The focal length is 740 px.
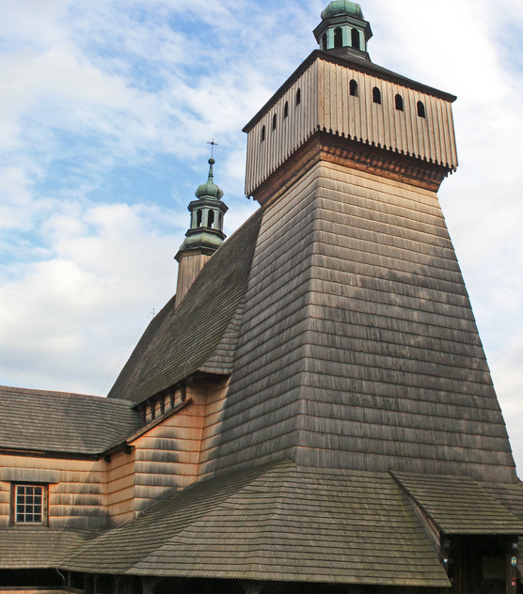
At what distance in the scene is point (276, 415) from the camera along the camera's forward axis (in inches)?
749

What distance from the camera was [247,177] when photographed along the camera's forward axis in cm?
2724

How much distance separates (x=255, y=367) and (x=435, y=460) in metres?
5.68

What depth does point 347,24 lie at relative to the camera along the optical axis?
27258mm

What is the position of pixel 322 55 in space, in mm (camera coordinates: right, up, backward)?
(1866, 7356, -23240)

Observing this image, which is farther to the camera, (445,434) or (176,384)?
(176,384)

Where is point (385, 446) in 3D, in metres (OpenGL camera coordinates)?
(3.11, -3.77, -18.43)

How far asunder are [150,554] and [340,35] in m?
19.5

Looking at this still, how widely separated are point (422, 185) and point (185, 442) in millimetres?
11155

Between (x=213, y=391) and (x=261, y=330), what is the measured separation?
9.27 feet

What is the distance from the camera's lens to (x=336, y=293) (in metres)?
20.1

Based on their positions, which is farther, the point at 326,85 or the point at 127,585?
the point at 326,85

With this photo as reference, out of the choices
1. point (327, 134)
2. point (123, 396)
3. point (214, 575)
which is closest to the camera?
point (214, 575)

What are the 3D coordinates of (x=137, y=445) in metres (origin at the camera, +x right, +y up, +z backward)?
(-3.81, -4.57, -22.80)

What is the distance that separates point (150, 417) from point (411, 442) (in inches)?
455

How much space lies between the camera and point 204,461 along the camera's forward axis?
74.2 ft

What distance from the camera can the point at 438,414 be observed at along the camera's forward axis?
1947cm

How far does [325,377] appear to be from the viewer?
1857 centimetres

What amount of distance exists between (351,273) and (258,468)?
596 cm

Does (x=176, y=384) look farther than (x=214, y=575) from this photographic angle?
Yes

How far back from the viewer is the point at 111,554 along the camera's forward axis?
731 inches

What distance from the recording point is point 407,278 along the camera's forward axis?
21.6m

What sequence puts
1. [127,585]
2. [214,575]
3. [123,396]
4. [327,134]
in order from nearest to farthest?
[214,575], [127,585], [327,134], [123,396]
